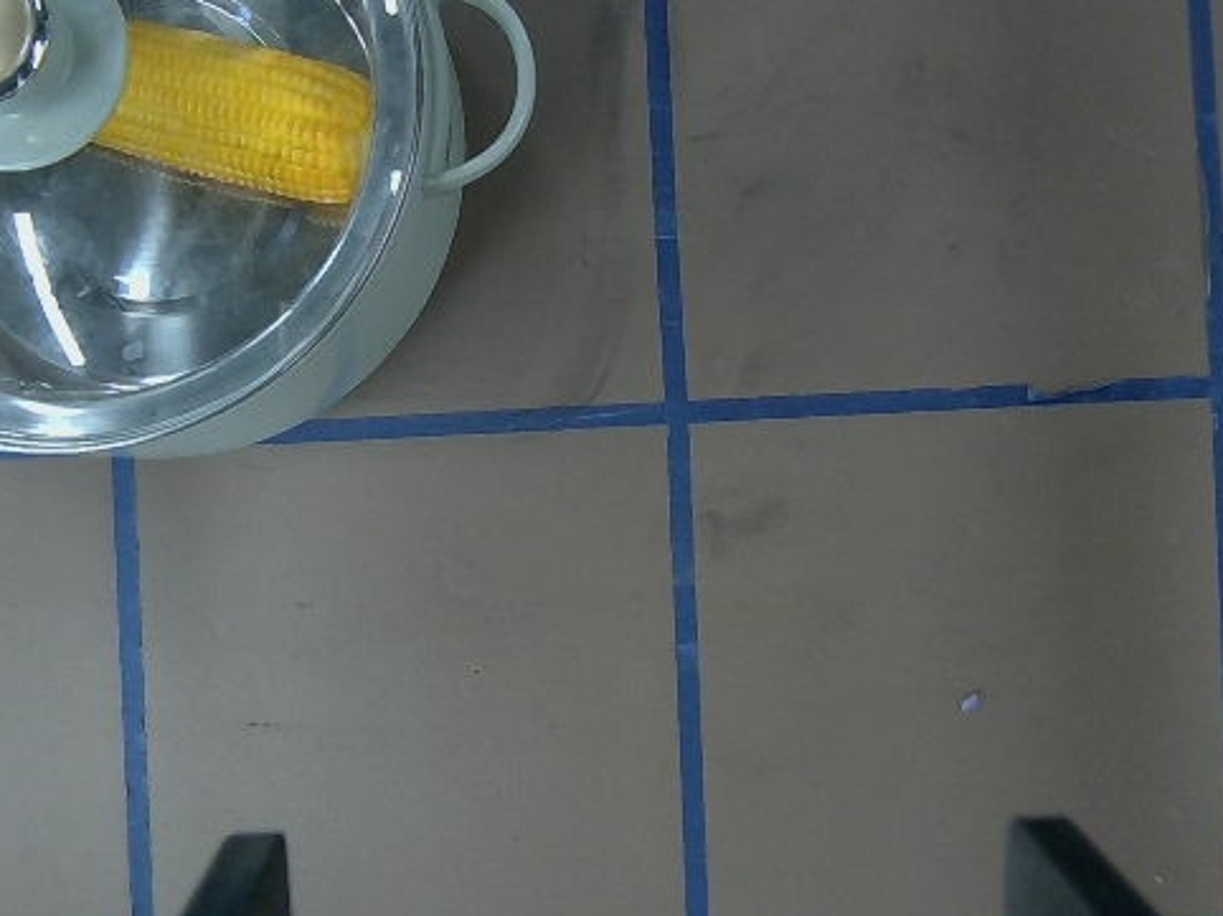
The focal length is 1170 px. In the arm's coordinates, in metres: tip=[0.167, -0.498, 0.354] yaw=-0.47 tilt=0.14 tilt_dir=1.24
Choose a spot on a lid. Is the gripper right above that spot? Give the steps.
Lid: at (52, 290)
Spot straight below the gripper: (599, 589)
Offset right in the image ≈ -0.207 m
Offset up in the image ≈ 0.123 m
Image right, in the arm's axes = (cos(yaw), sin(yaw)) = (cos(-0.47), sin(-0.47)) = (0.892, -0.453)
Image up, in the arm's axes = (-sin(yaw), cos(yaw)) = (0.453, 0.892)
Move = offset right · image right + offset up · image up = -0.207 · (0.892, -0.453) + 0.123 · (0.453, 0.892) = (-0.129, 0.203) m
Target = tip + move = (0.167, -0.498) + (-0.129, 0.203) = (0.038, -0.295) m
Distance to move = √((-0.129)² + 0.203²) = 0.241 m
Lined up (within 0.02 m)? 0.241 ≥ 0.02, so no
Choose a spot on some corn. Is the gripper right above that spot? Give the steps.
Corn: at (222, 110)
Spot straight below the gripper: (599, 589)
Offset right in the image ≈ -0.136 m
Offset up in the image ≈ 0.183 m
Image right, in the arm's axes = (cos(yaw), sin(yaw)) = (cos(-0.47), sin(-0.47)) = (0.892, -0.453)
Image up, in the arm's axes = (-sin(yaw), cos(yaw)) = (0.453, 0.892)
Move = offset right · image right + offset up · image up = -0.136 · (0.892, -0.453) + 0.183 · (0.453, 0.892) = (-0.038, 0.225) m
Target = tip + move = (0.167, -0.498) + (-0.038, 0.225) = (0.129, -0.273) m
Distance to move = √((-0.038)² + 0.225²) = 0.228 m
Lined up (within 0.02 m)? 0.228 ≥ 0.02, so no
